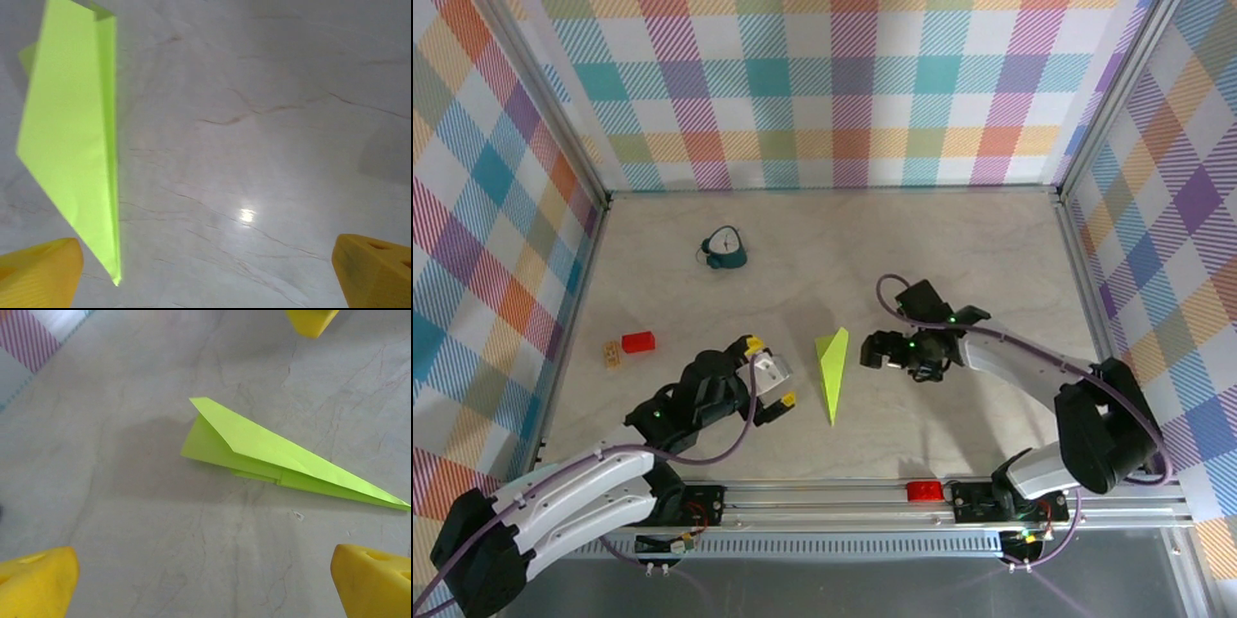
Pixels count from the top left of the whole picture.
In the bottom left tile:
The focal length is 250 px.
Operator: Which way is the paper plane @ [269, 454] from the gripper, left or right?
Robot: Right, judging by the image.
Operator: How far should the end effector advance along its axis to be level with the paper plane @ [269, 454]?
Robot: The paper plane @ [269, 454] is 115 mm ahead.
